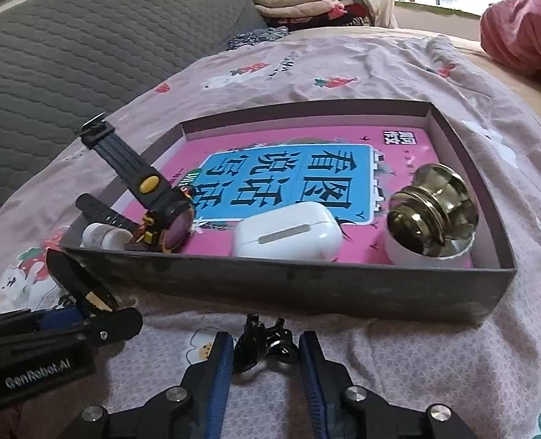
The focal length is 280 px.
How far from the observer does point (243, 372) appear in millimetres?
120

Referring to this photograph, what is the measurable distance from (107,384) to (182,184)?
0.628 ft

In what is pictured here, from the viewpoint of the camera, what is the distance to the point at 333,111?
28.9cm

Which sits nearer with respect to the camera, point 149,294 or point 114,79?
point 149,294

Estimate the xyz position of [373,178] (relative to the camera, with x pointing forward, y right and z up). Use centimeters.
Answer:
(20.4, 7.8, 3.3)

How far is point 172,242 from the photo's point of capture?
174mm

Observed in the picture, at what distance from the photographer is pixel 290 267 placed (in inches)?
4.57

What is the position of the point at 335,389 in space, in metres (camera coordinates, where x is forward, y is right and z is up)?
(0.074, 0.020, -0.052)

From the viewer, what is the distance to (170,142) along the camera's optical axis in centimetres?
33.1

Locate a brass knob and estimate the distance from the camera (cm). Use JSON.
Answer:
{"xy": [432, 217], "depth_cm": 10.9}

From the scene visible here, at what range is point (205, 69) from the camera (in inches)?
28.70

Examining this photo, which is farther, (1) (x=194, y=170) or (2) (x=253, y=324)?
(1) (x=194, y=170)

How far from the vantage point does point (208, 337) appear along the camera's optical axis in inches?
5.66

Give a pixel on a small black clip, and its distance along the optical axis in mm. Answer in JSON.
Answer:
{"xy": [261, 346], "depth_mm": 113}

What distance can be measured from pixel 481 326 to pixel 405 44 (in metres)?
0.815

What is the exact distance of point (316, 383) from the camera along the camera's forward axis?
78 millimetres

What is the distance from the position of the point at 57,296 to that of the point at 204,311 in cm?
15.2

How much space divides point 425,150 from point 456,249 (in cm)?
14.6

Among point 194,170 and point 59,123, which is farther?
point 59,123
